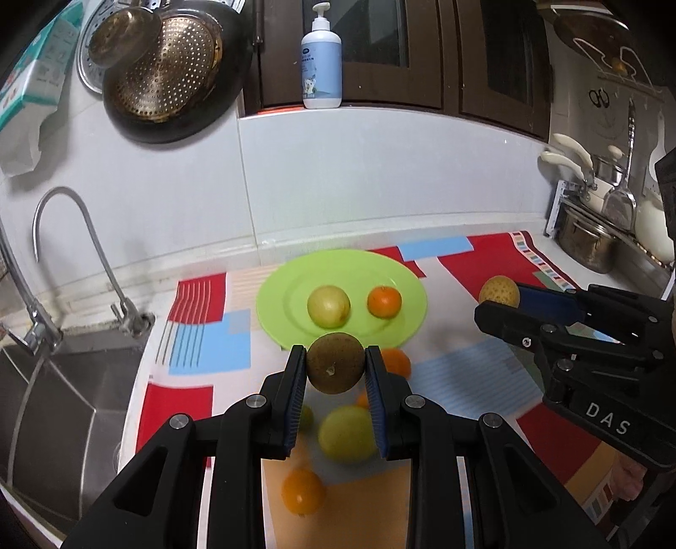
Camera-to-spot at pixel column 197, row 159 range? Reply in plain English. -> Seen from the camera, the spot at pixel column 197, row 159 lies at a depth of 30.3 centimetres.
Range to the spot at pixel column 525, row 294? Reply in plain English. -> The spot at pixel column 525, row 294 appears at a camera distance of 12.7 centimetres.
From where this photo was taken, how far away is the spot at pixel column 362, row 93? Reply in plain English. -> The camera sees the spot at pixel column 362, row 93 at a depth of 35.5 centimetres.
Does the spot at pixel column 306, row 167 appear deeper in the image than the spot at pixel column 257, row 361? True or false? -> True
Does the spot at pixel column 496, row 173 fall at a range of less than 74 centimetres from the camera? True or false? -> True
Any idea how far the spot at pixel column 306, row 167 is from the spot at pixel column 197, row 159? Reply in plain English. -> The estimated distance from the spot at pixel column 197, row 159 to the spot at pixel column 306, row 167 is 16.3 centimetres.
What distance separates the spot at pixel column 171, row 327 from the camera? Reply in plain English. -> The camera sees the spot at pixel column 171, row 327 at a depth of 30.0 centimetres.
